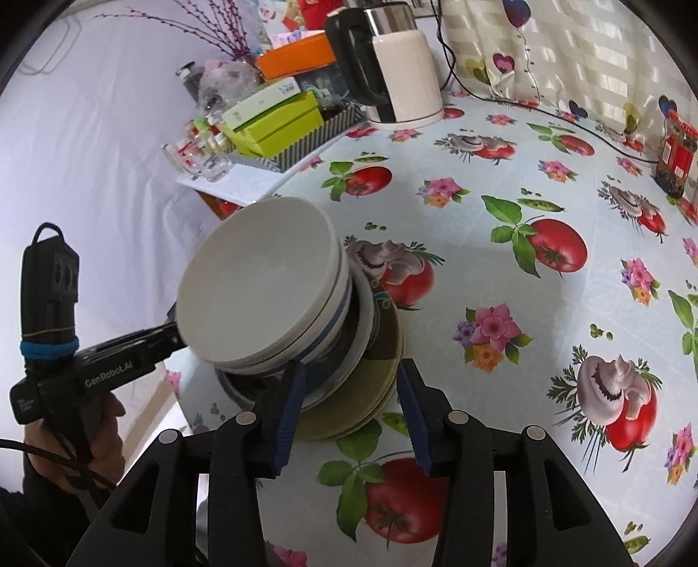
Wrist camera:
Query: Distance from camera to point column 333, row 334: does it exceed 26 centimeters?
(A) No
(B) Yes
Result: (A)
Query: What's the range from the camera to point column 374, row 350?
(A) 17.6 centimeters
(B) 10.0 centimeters
Result: (A)
Query: Which lies at a shorter distance from the camera: point column 555, row 357 or point column 291, row 317?
(A) point column 291, row 317
(B) point column 555, row 357
Result: (A)
Query: Given point column 138, row 269 and point column 477, row 331, return the one farther from the camera.
(A) point column 138, row 269
(B) point column 477, row 331
Result: (A)
Query: distance from camera to point column 244, row 322?
(A) 6.2 centimeters
(B) 13.5 centimeters
(C) 19.8 centimeters
(D) 9.2 centimeters
Result: (B)
